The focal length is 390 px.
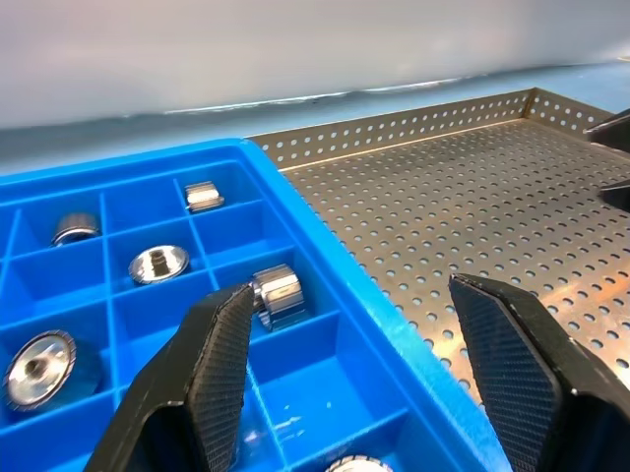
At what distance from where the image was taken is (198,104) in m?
0.502

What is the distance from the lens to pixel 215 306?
8.6 centimetres

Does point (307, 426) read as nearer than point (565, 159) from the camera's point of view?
Yes

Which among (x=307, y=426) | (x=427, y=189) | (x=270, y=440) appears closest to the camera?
(x=270, y=440)

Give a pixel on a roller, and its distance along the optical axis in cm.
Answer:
[279,292], 20.4 cm

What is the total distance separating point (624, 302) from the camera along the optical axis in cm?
26.2

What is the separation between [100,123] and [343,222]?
1.115ft

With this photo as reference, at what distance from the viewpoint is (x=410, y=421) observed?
14.8 cm

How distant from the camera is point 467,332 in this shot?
0.099m

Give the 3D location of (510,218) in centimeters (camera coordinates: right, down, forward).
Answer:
(17.1, -1.7, 33.9)

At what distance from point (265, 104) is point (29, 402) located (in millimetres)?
449

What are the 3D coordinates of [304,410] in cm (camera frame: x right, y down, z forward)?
(-0.5, 8.3, 18.4)

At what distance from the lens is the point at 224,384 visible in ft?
0.259

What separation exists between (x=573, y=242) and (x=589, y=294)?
0.062 m

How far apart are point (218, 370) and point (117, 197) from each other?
0.794ft

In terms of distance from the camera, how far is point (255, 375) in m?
0.188

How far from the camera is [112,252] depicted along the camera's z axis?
235 millimetres

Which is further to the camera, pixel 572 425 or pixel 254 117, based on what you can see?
pixel 254 117
